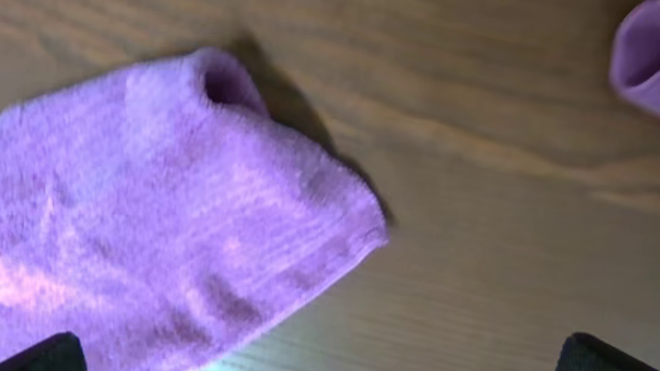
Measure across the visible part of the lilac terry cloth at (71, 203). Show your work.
True size ≈ 18.0 cm
Endpoints: (6, 110), (187, 370)
Size in pixels = √((187 − 6)² + (370 − 110)²) = 317 px
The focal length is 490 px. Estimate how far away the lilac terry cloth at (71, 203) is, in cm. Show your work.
Distance from the camera = focal length × true size / size in pixels = 490 × 18.0 / 317 = 27.8 cm
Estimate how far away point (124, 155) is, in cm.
25.3
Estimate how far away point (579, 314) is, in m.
0.304
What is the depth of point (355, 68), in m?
0.291
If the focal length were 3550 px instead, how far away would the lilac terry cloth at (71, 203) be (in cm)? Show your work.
Distance from the camera = focal length × true size / size in pixels = 3550 × 18.0 / 317 = 201.6 cm
